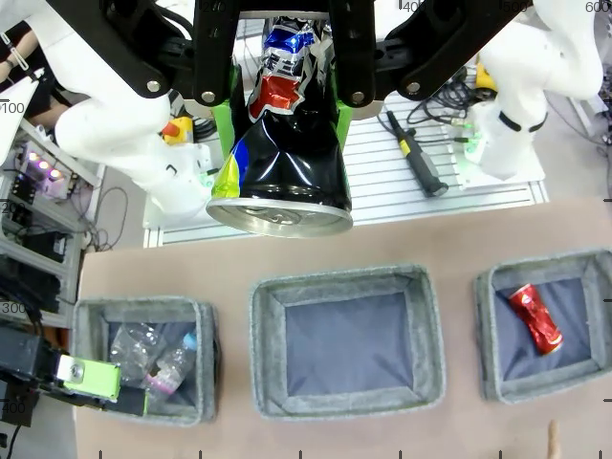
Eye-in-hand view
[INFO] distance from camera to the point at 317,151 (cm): 11.1
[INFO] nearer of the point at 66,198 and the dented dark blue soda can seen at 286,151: dented dark blue soda can seen at 286,151
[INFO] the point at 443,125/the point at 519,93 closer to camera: point at 519,93
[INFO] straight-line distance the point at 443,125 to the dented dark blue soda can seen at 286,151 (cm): 83.8
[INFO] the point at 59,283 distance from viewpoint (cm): 155.8
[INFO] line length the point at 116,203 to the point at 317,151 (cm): 207.9
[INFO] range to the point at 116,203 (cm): 186.7
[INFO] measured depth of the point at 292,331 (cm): 57.2
